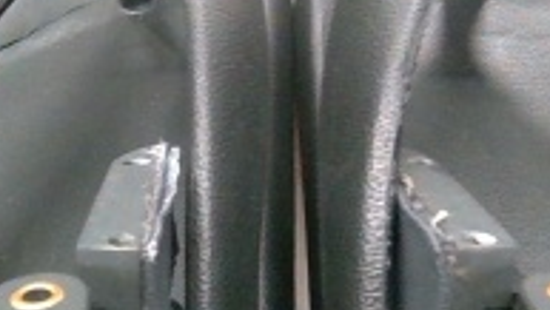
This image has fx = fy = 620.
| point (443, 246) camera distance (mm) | 77 |
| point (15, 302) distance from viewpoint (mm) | 68 |
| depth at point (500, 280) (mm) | 76 |
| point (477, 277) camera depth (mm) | 75 |
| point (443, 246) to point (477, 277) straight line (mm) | 5 |
